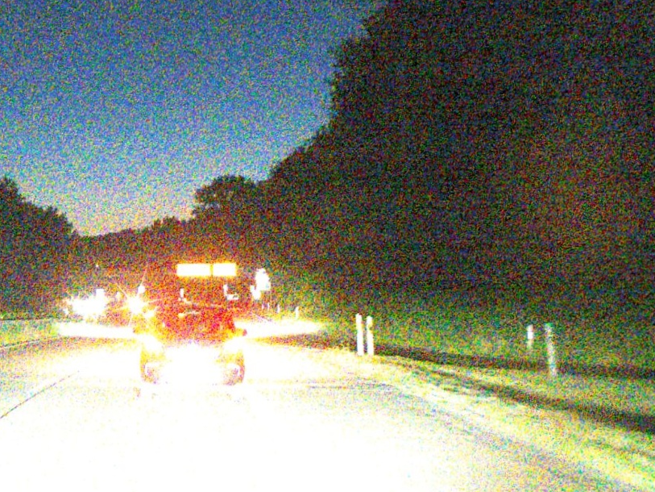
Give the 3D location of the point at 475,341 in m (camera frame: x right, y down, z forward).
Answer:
(5.09, 3.17, 45.88)

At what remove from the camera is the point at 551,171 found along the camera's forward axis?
45.2m

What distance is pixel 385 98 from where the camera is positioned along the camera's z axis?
65.7 meters

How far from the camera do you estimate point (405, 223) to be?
57.4m

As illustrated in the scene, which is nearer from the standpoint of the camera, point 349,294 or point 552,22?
point 552,22

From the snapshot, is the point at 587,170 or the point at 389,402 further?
the point at 587,170

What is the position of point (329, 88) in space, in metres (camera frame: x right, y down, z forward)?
(0.05, -8.48, 74.62)

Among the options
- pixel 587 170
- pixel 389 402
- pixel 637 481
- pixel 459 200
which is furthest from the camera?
pixel 459 200

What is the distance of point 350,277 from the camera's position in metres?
75.4

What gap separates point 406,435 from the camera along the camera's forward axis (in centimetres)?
1587

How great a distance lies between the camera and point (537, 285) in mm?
47512

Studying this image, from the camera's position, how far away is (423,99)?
50338 millimetres

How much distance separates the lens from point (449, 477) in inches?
471

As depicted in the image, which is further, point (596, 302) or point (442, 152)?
point (442, 152)

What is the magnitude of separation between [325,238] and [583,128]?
2980 cm

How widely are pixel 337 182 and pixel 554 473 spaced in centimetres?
6380

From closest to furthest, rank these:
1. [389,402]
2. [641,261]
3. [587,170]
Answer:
[389,402] < [641,261] < [587,170]

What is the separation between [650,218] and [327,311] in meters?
37.1

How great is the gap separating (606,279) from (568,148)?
4.90 meters

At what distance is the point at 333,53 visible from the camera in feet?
253

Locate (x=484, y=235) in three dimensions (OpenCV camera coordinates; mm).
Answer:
(5673, -340, 48519)

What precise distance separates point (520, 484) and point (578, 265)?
33622 millimetres

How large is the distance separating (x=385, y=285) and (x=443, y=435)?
48108 millimetres
